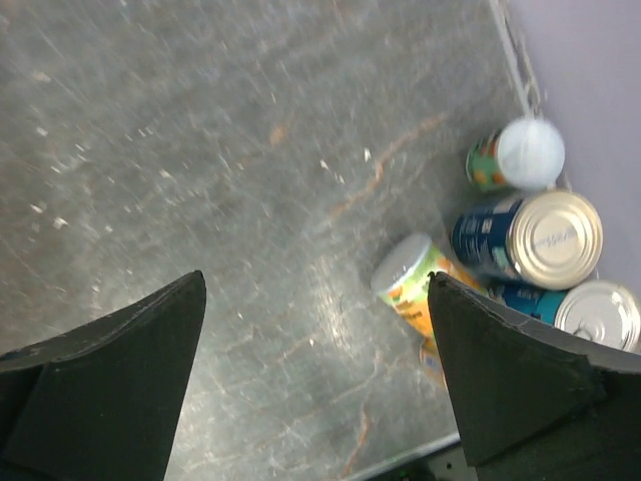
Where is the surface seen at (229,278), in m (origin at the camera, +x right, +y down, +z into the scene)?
(-0.092, 0.037, 0.400)

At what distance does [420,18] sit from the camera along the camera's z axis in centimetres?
42.1

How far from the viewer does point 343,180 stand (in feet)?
1.35

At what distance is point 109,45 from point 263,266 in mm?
266

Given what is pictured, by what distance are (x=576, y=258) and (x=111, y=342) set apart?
0.35 meters

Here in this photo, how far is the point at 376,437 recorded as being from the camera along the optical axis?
420 mm

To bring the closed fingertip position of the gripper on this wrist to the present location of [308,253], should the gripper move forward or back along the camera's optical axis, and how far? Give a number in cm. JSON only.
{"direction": "forward", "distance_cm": 26.0}

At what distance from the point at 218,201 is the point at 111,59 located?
17.4cm

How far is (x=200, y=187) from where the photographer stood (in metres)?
0.40

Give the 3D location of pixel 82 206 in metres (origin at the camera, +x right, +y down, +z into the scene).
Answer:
(-0.234, -0.034, 0.382)

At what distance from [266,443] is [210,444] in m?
0.06

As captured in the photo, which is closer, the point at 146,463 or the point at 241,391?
the point at 146,463

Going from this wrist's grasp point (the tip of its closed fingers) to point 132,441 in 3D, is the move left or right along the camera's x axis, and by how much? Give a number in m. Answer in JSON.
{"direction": "left", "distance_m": 0.043}

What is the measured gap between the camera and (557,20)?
40.7 cm

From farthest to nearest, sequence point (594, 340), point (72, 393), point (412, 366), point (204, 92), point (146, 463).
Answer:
point (412, 366) > point (204, 92) > point (594, 340) > point (146, 463) > point (72, 393)

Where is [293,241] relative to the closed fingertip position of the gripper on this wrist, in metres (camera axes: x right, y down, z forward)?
(-0.026, -0.018, 0.258)

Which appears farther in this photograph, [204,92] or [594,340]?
[204,92]

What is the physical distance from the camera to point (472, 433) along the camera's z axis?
0.11 meters

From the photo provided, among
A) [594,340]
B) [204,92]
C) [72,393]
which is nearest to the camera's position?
[72,393]

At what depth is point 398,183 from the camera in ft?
1.38

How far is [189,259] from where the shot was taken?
39.4cm

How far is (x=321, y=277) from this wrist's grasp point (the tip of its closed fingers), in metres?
0.26

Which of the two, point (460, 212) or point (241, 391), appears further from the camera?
point (460, 212)

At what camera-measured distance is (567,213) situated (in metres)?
0.32

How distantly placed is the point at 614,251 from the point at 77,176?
23.26 inches

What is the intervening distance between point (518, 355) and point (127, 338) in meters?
0.09

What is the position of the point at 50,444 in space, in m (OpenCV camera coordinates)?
(-0.046, 0.034, 0.066)
